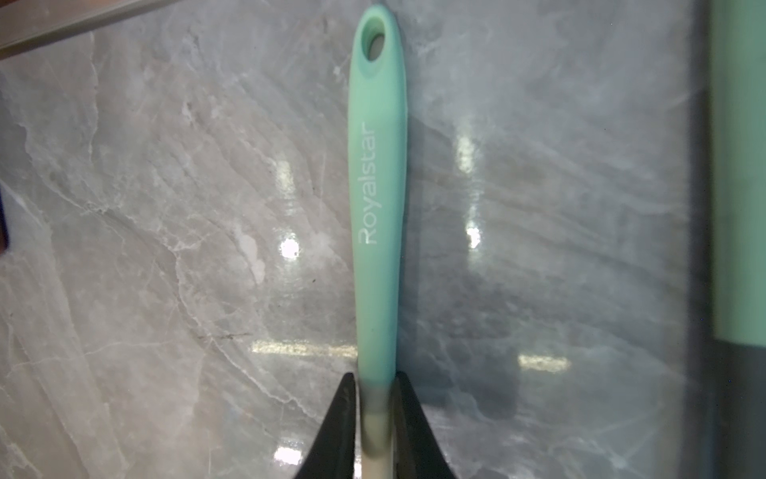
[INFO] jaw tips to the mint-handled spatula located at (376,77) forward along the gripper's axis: 0.032m
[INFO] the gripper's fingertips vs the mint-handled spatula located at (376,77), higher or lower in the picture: lower
